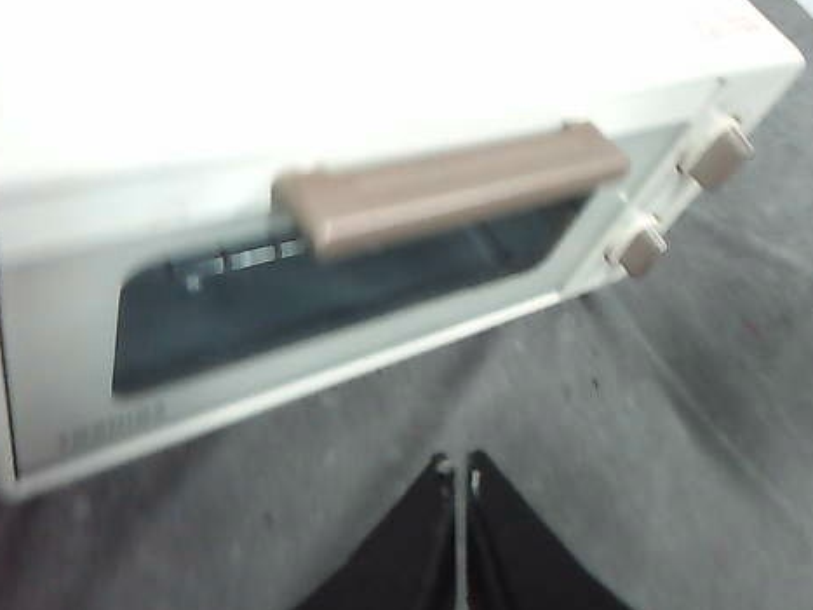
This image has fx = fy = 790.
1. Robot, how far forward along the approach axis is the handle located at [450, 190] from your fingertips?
135 mm more.
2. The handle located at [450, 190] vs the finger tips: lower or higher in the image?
In the image, the handle located at [450, 190] appears higher than the finger tips.
